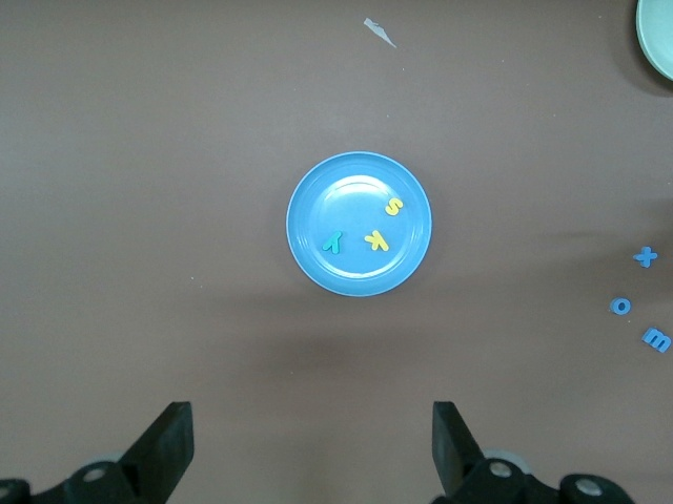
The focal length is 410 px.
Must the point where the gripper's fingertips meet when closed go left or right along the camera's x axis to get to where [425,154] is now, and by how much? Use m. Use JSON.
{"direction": "right", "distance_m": 0.129}

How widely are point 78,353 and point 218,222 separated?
0.292m

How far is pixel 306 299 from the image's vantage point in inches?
23.29

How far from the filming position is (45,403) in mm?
613

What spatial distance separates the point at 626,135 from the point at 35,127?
821 millimetres

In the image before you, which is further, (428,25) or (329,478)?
(329,478)

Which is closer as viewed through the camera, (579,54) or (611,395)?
(579,54)

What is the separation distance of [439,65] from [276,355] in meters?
0.468

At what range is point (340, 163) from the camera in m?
0.553

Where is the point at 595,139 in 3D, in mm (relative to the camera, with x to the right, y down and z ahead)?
(356, -164, 561)

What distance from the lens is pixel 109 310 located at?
1.950 feet

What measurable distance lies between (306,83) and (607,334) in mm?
565

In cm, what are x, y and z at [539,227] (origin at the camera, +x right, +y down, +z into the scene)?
(28.5, -4.2, 57.8)

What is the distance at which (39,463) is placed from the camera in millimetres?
623

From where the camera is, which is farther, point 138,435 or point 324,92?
point 138,435

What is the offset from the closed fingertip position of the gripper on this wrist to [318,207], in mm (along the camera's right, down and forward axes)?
(-20, -131, 402)

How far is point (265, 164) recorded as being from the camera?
56.7 centimetres

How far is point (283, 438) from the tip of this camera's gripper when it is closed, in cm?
50.9

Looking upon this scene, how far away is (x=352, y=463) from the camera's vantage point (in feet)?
2.044

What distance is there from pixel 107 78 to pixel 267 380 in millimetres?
481

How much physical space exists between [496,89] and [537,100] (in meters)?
0.059

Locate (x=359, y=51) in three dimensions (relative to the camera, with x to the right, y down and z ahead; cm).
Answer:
(2.6, -27.7, 54.7)

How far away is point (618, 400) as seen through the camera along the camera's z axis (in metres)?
0.610

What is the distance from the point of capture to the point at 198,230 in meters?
0.579

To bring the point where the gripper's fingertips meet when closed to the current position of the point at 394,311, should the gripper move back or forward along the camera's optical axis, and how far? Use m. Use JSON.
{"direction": "forward", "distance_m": 0.429}
